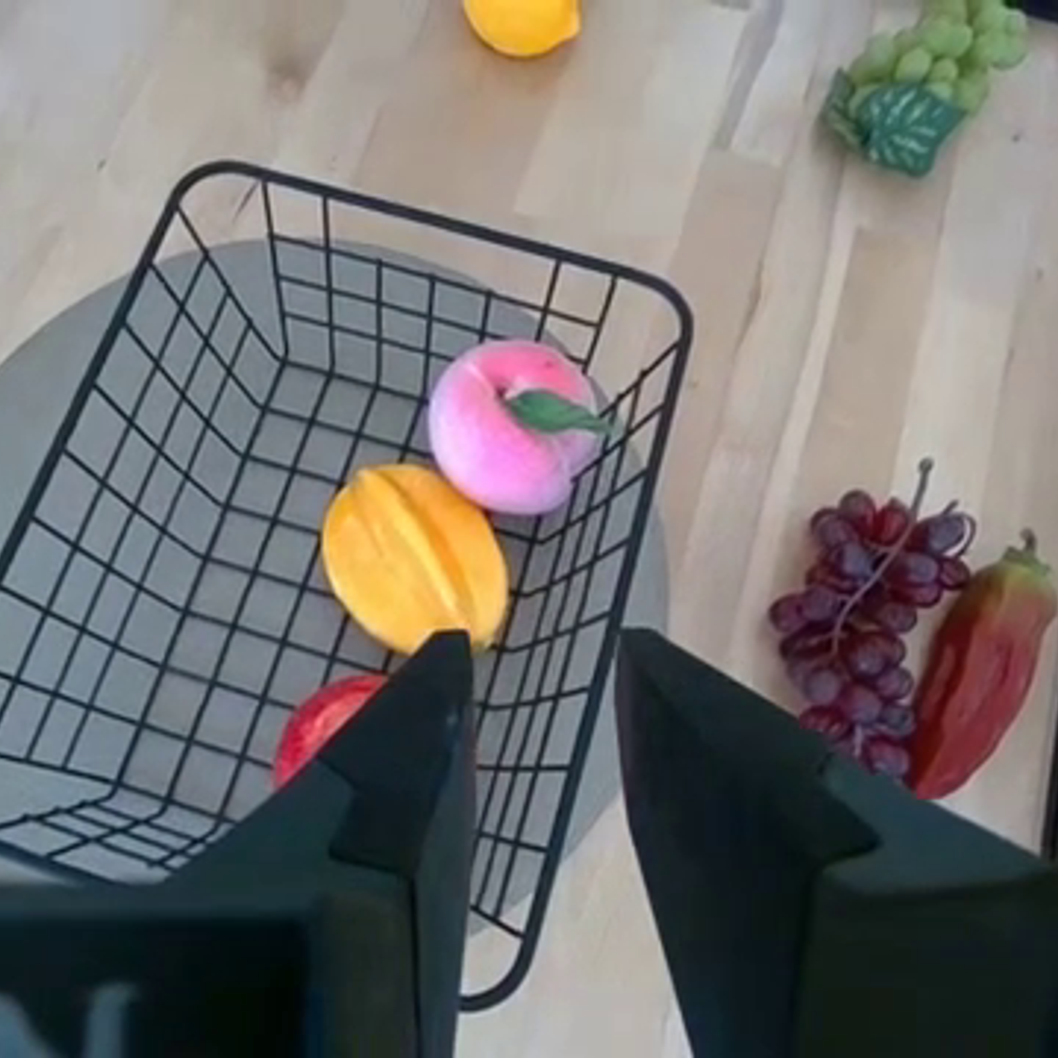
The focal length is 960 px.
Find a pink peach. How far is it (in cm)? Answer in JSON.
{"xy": [509, 465], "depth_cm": 41.3}
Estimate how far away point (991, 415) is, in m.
0.51
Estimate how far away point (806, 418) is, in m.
0.51
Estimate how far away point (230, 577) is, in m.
0.47
